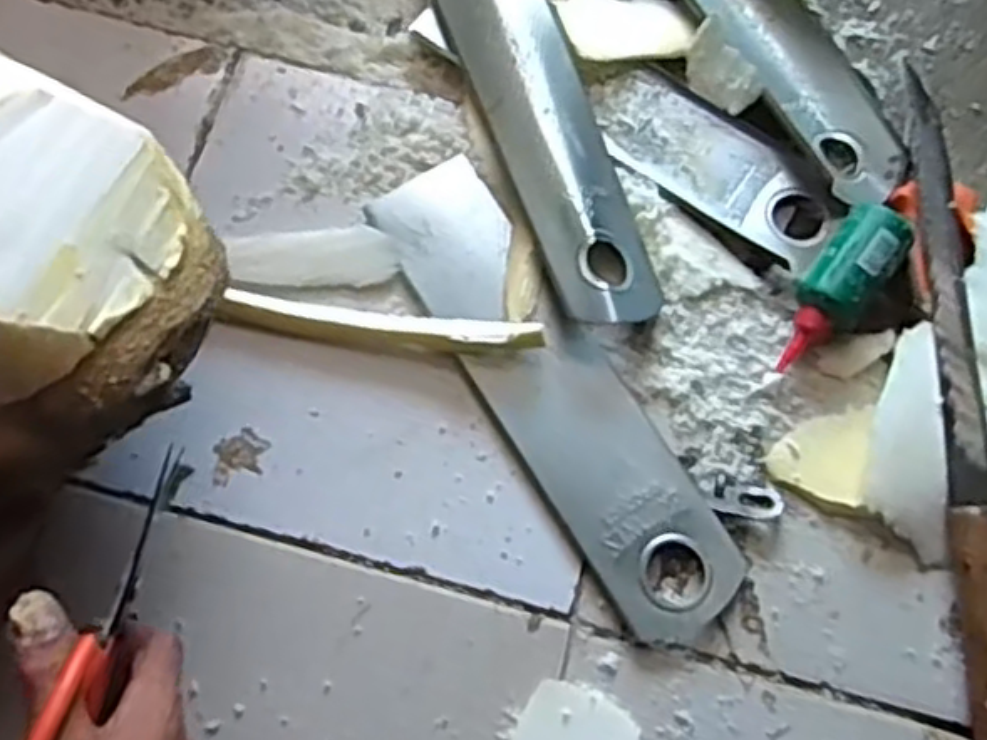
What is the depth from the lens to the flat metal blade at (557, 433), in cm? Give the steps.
Edges: (417, 175), (706, 628)
Physical size parallel to the image plane ≈ 31.8 cm
Size in pixels = √((706 - 417)² + (628 - 175)²) = 537 px
Focal length ≈ 1050 px
Depth = focal length · physical size / size in pixels = 1050 · 31.8 / 537 = 62.2 cm
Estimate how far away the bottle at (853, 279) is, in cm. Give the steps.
Edges: (897, 212), (777, 374)
Physical size parallel to the image plane ≈ 12.2 cm
Size in pixels = √((897 - 777)² + (374 - 212)²) = 202 px
Depth = focal length · physical size / size in pixels = 1050 · 12.2 / 202 = 63.4 cm
